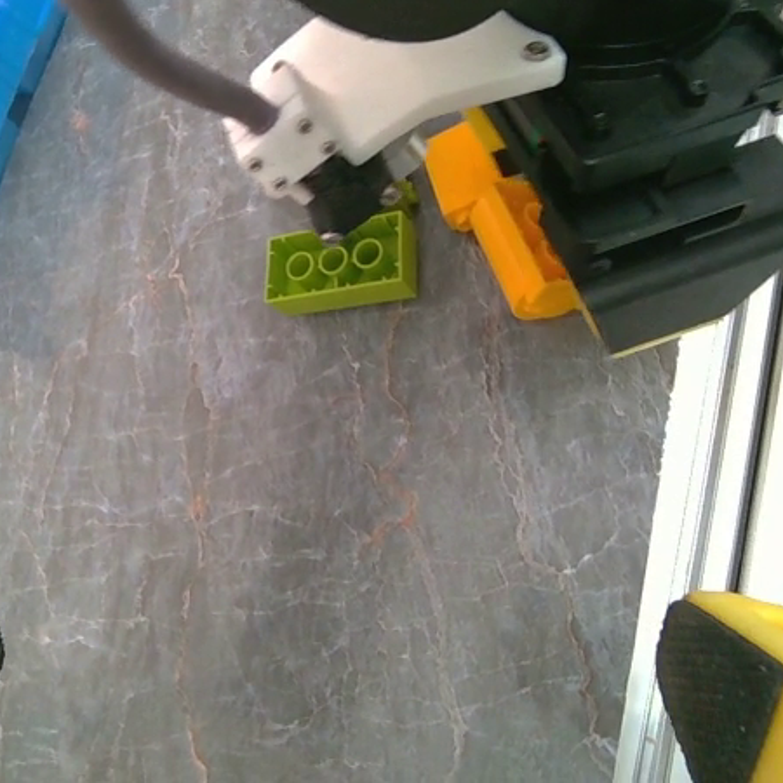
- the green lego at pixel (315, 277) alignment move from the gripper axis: 0.007 m left, 0.022 m down
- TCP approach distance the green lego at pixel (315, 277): 0.215 m
